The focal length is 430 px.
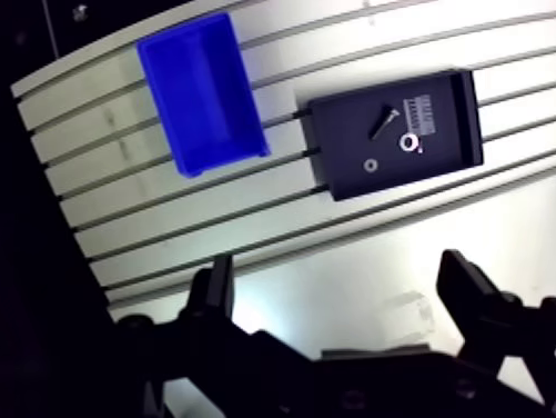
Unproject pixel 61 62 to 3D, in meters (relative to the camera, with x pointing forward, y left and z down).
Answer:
(0.474, 0.277, -0.189)

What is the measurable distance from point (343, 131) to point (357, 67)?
0.269 ft

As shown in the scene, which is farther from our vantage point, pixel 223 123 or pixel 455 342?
pixel 455 342

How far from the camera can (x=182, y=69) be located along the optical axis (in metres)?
0.482

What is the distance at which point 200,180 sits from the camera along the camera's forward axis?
535 millimetres

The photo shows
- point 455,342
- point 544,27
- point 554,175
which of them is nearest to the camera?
point 544,27

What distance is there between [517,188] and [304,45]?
0.361 metres

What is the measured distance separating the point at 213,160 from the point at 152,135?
91 millimetres

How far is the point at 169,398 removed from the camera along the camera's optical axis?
2.127 ft

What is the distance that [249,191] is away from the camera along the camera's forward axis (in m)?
0.544

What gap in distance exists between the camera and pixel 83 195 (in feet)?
1.759

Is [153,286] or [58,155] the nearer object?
[58,155]

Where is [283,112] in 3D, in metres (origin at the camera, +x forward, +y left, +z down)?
(0.510, -0.007, -0.117)

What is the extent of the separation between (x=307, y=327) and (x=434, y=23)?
1.486ft

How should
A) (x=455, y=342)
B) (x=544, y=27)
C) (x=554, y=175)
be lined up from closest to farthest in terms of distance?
1. (x=544, y=27)
2. (x=554, y=175)
3. (x=455, y=342)

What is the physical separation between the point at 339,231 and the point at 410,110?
0.608 ft

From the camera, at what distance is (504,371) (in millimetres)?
669

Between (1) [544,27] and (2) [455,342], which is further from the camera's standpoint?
(2) [455,342]

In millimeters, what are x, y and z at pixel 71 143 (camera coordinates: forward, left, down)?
(511, 271, -87)

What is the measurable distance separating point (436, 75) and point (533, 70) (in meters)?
0.167

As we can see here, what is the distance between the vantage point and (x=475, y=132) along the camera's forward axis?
49.8cm

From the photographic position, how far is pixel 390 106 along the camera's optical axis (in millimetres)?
504

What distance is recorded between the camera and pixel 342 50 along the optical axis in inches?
19.11
